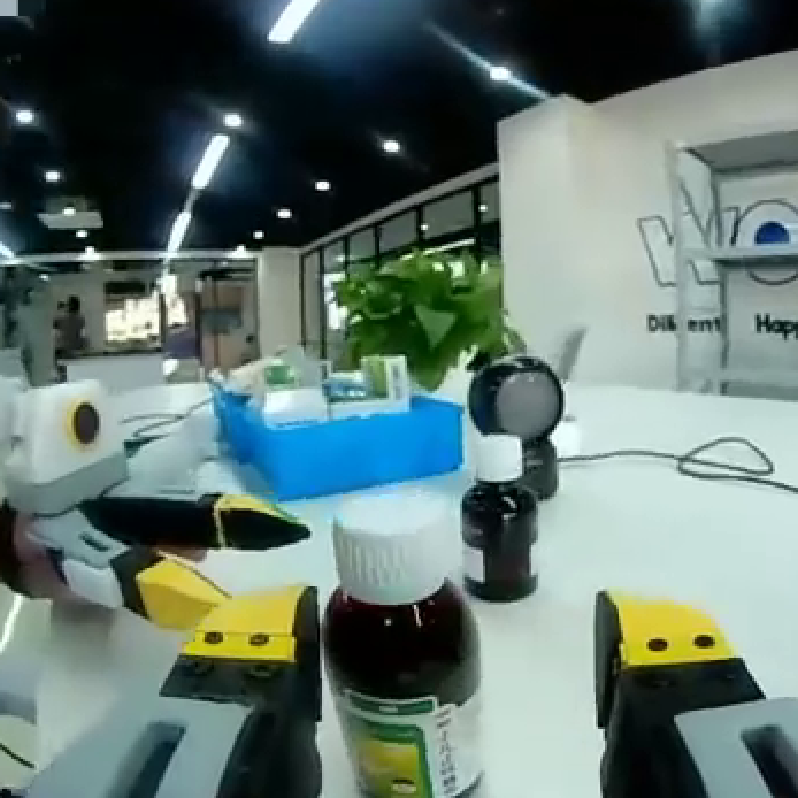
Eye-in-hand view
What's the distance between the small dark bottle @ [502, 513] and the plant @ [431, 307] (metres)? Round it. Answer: 0.57
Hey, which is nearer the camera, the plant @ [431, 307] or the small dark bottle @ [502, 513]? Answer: small dark bottle
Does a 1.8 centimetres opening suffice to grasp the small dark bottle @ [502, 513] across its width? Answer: no
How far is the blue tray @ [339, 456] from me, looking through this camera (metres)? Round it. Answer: 0.47
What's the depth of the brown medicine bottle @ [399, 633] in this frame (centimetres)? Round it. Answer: 11
